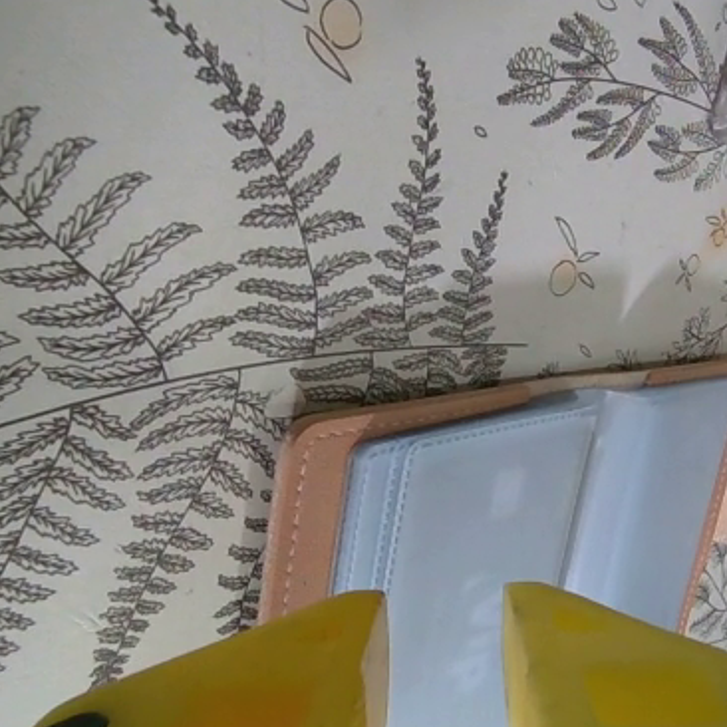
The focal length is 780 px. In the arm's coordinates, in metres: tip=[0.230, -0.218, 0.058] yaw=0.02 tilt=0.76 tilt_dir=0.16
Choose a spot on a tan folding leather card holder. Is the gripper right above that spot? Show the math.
Tan folding leather card holder: at (515, 499)
Spot straight below the gripper: (273, 500)
Error right in the image ≈ 0.052 m
Error up in the image ≈ -0.020 m
Image right, in the arm's axes = (cos(yaw), sin(yaw)) = (cos(0.02), sin(0.02)) = (1.000, 0.020)
Image up, in the arm's axes = (-sin(yaw), cos(yaw)) = (-0.020, 1.000)
Move = error right * image right + error up * image up = 0.052 * (1.000, 0.020) + (-0.020) * (-0.020, 1.000) = (0.052, -0.019) m
Goal = tip + move = (0.230, -0.218) + (0.052, -0.019) = (0.282, -0.237) m
Distance to move = sqrt(0.052^2 + (-0.019)^2) = 0.055 m
Lined up (within 0.02 m)? 0.055 >= 0.02, so no
